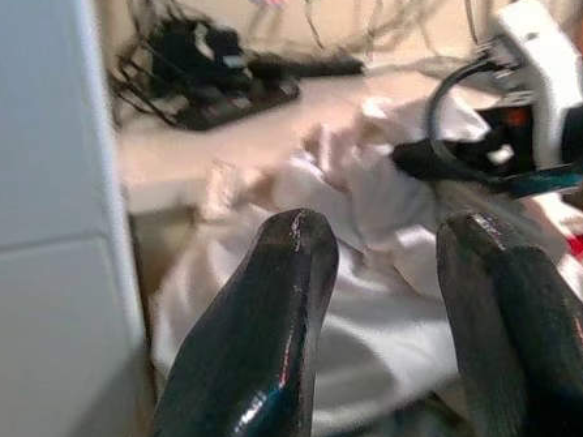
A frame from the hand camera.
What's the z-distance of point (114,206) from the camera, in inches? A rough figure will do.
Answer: About 11 inches
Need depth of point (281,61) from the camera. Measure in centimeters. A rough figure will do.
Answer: About 87 centimeters
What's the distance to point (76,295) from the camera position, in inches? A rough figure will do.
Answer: About 11 inches
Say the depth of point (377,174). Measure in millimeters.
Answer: About 330 millimeters
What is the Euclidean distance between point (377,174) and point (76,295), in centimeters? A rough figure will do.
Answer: About 18 centimeters
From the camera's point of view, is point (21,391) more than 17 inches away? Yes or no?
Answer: No
